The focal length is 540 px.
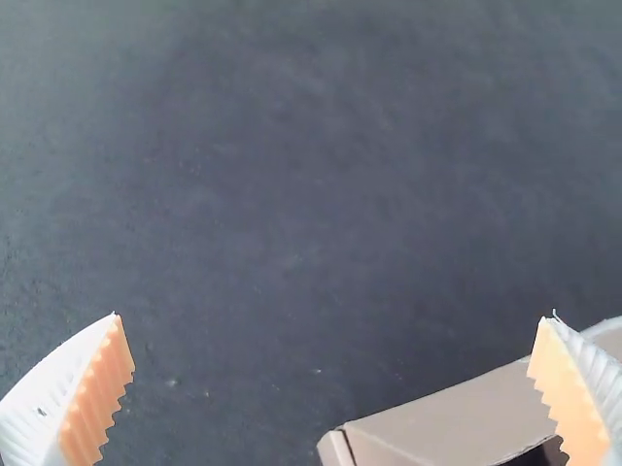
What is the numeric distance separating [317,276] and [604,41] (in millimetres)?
503

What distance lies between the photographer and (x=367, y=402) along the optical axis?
0.33m

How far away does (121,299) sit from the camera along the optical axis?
0.34 m

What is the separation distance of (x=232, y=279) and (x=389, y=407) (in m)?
0.13

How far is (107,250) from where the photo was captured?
35.3cm

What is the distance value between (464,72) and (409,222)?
18.9 centimetres

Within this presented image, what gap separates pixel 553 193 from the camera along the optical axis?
16.82 inches

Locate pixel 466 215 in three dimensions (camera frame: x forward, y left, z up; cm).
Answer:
(40.5, -10.1, 2.1)

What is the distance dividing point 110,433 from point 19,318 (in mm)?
110

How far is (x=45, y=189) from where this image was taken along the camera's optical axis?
1.213 ft

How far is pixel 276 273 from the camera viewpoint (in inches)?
14.28

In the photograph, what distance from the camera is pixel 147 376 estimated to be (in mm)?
317

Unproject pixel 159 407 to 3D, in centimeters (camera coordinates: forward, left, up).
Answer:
(30.9, 11.1, -10.4)

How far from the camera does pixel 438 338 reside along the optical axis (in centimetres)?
35.4

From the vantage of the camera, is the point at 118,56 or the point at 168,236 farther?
the point at 118,56

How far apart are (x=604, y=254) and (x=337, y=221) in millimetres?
230

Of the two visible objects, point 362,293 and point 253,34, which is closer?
point 362,293

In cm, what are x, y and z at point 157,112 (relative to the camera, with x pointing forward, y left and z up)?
(41.7, 14.9, 11.0)

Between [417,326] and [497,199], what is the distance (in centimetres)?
13.3

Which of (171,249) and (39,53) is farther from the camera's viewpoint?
(39,53)

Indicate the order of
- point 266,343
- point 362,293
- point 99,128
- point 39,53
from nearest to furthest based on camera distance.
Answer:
point 266,343 < point 362,293 < point 99,128 < point 39,53

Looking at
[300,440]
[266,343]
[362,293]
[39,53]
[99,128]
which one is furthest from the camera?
[39,53]

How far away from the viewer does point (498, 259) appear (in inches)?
15.31
